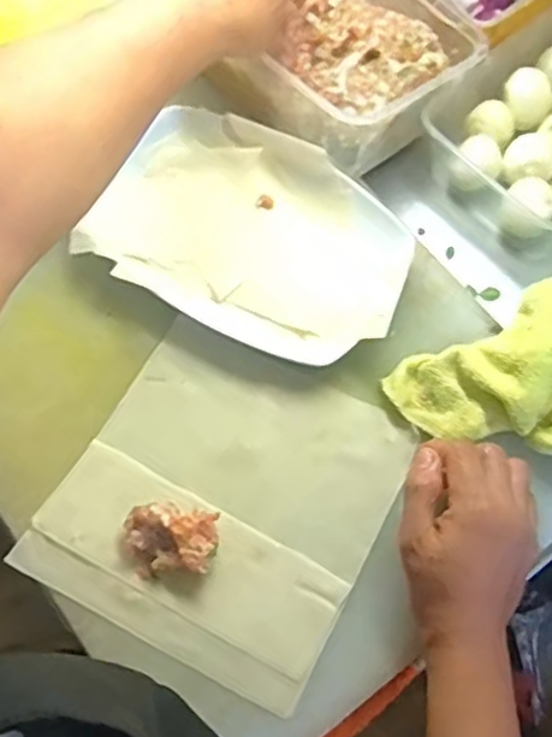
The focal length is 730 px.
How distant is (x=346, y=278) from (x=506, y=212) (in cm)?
14.4

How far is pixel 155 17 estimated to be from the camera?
0.41 meters

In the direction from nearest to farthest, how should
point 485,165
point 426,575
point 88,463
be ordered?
point 426,575
point 88,463
point 485,165

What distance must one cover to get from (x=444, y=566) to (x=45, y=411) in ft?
0.99

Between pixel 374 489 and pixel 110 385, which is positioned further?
pixel 110 385

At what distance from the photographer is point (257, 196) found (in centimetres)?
57.1

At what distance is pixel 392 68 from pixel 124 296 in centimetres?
26.0

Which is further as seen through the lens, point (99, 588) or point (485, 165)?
point (485, 165)

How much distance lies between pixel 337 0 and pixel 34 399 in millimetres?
389

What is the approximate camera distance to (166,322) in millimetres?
556

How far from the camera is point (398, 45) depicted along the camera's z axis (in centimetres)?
56.1

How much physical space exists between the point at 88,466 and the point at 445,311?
28.3cm

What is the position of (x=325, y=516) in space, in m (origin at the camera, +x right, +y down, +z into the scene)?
(0.034, 0.101, 0.490)

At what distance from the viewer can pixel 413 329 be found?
0.54m

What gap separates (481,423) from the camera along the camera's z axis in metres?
0.48

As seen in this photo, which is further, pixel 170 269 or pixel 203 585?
pixel 170 269

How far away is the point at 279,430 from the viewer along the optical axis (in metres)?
0.51

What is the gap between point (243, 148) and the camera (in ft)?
1.91

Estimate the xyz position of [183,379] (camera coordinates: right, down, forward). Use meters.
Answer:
(-0.065, 0.010, 0.532)

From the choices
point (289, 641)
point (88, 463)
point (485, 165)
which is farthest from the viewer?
point (485, 165)

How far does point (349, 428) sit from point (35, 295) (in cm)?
24.3

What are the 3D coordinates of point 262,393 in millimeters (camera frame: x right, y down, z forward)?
(-9, 19, 523)

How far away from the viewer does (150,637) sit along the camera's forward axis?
457 millimetres
